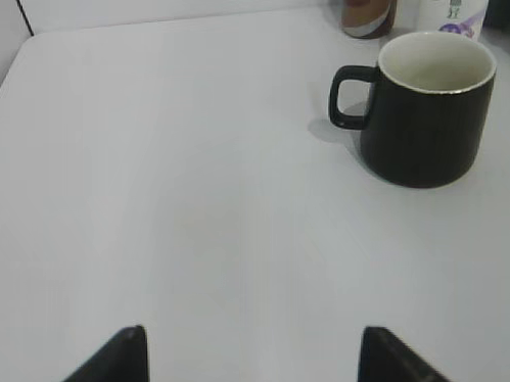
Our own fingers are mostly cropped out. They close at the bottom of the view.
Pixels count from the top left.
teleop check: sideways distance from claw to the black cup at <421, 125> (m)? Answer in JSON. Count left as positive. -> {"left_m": -0.122}
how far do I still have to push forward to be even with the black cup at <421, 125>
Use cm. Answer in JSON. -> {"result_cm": 25.5}
